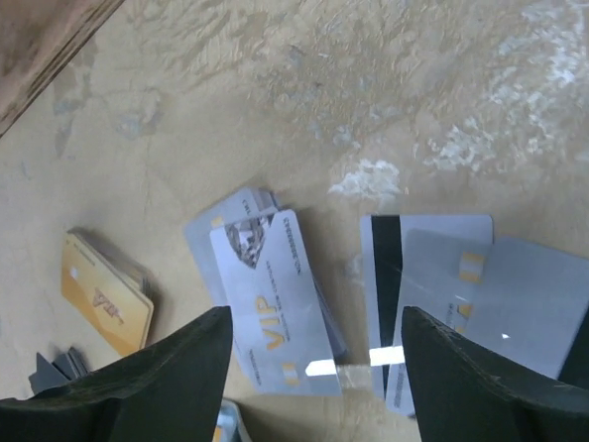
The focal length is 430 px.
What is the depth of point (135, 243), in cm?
27.5
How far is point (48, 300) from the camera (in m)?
0.354
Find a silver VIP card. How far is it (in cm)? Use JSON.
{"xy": [285, 352], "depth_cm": 20.5}
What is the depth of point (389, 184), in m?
0.176
